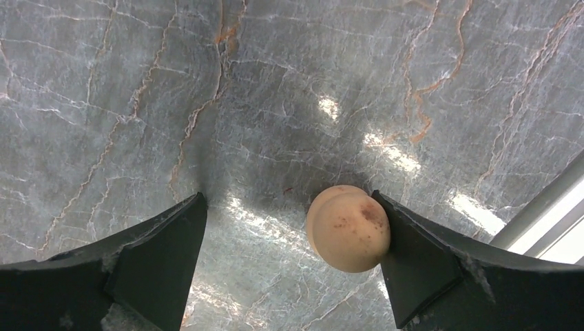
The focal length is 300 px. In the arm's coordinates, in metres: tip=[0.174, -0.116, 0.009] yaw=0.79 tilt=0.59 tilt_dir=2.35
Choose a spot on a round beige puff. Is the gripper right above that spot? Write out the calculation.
Round beige puff: pixel (348, 227)
Spot straight below the gripper: (287, 196)
Error right in the picture ≈ 0.024 m
Error up in the picture ≈ 0.003 m
Picture right, in the arm's axes = (cos(yaw), sin(yaw)) = (cos(0.79), sin(0.79)) = (0.704, 0.710)
Picture up, in the arm's axes = (-sin(yaw), cos(yaw)) = (-0.710, 0.704)
Move = error right · picture right + error up · picture up = 0.024 · (0.704, 0.710) + 0.003 · (-0.710, 0.704) = (0.015, 0.019) m
New position = tip + move = (0.174, -0.116) + (0.015, 0.019) = (0.189, -0.097) m
Length of the move = √(0.015² + 0.019²) = 0.024 m
Lined up (within 0.02 m)? 0.024 ≥ 0.02, so no
